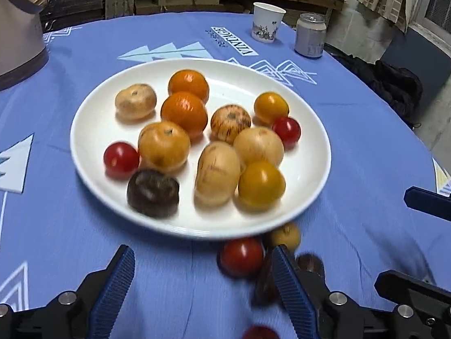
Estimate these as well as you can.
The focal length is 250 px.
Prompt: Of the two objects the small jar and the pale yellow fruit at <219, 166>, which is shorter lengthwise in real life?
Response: The pale yellow fruit

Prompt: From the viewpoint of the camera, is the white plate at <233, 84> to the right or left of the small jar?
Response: Left

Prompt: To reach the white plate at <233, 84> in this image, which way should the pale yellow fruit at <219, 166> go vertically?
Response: Up

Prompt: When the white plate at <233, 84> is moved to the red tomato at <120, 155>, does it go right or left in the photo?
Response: Left

